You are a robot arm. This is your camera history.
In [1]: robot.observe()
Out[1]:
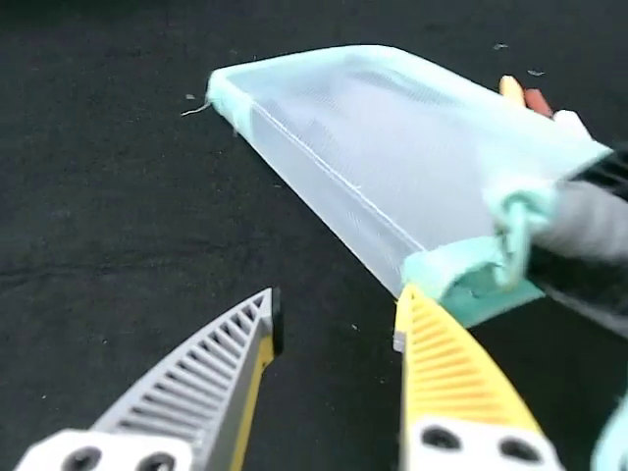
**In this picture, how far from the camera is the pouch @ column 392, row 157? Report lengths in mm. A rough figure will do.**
253 mm.

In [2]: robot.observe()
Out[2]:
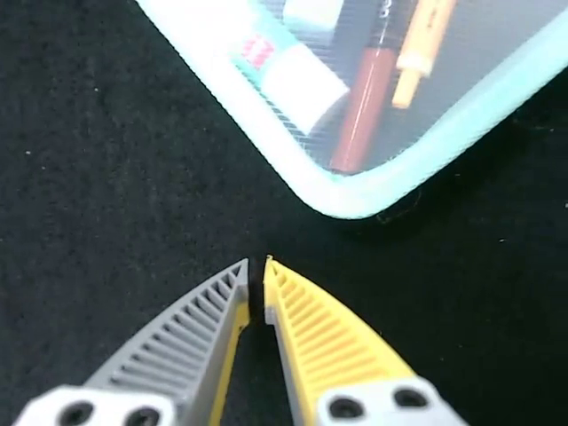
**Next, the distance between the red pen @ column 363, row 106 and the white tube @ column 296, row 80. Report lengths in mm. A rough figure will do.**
25 mm.

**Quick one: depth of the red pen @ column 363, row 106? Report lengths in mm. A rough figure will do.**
140 mm.

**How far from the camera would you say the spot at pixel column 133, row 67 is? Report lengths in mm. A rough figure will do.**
160 mm.

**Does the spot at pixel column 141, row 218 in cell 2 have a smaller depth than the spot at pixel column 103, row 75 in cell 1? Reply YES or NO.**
YES.

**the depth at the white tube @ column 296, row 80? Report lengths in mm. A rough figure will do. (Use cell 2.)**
142 mm.

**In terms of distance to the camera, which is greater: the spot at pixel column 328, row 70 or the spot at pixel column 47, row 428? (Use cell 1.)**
The spot at pixel column 328, row 70.

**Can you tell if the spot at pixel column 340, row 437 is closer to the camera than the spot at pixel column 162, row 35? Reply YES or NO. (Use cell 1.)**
YES.

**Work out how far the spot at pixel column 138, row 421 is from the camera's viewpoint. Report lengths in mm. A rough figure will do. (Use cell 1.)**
79 mm.

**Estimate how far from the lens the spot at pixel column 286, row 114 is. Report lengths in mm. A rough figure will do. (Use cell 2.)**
141 mm.

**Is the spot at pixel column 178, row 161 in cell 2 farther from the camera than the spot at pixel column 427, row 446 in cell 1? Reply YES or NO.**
YES.

